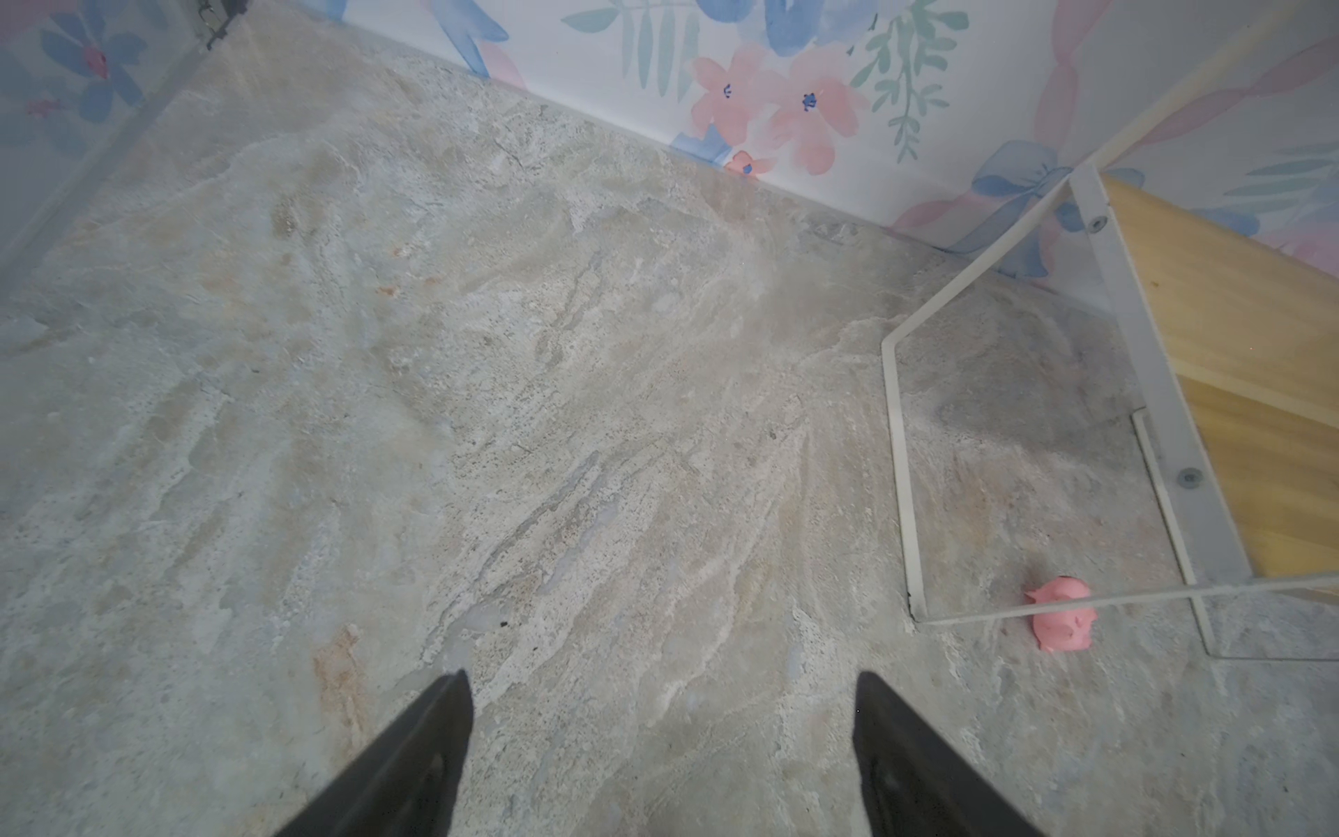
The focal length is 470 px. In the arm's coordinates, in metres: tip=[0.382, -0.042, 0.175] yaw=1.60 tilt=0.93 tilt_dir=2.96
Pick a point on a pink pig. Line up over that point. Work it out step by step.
Pink pig: pixel (1062, 629)
Spot straight below the gripper: (567, 677)
Gap right in the picture ≈ 0.321 m
Gap up in the picture ≈ 0.023 m
Picture right, in the arm's axes = (cos(yaw), sin(yaw)) = (cos(1.60), sin(1.60)) = (-0.029, 1.000)
Picture up, in the arm's axes = (-sin(yaw), cos(yaw)) = (-1.000, -0.029)
Move = gap right × picture right + gap up × picture up = 0.321 × (-0.029, 1.000) + 0.023 × (-1.000, -0.029) = (-0.032, 0.320) m
New position = tip + move = (0.382, -0.042) + (-0.032, 0.320) = (0.350, 0.278) m
Length of the move = √((-0.032)² + 0.320²) = 0.322 m
Lined up before moving (within 0.02 m)? 0.322 ≥ 0.02, so no
